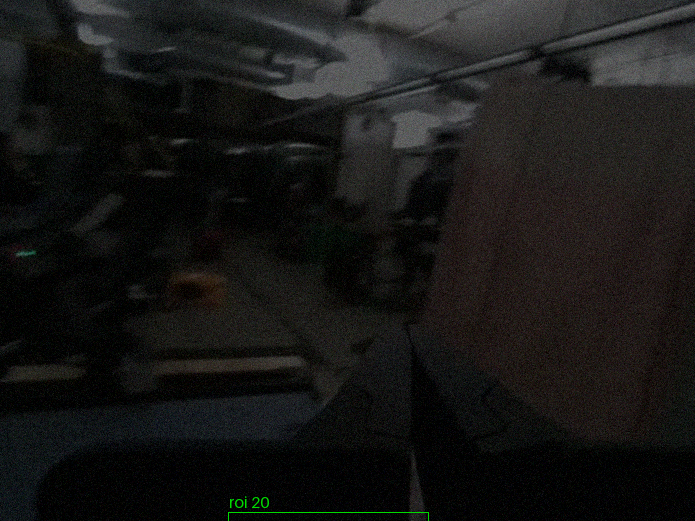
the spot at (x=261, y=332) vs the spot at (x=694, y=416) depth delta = 2.26 meters
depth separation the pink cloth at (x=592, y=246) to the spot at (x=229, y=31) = 2.77 meters
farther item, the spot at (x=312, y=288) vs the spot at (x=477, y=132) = the spot at (x=312, y=288)
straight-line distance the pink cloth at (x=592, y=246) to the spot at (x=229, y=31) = 3.96 meters
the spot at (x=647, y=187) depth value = 1.50 meters
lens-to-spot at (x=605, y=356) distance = 1.58 meters
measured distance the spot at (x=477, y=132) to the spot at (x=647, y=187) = 0.62 meters
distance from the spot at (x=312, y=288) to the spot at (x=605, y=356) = 3.83 meters
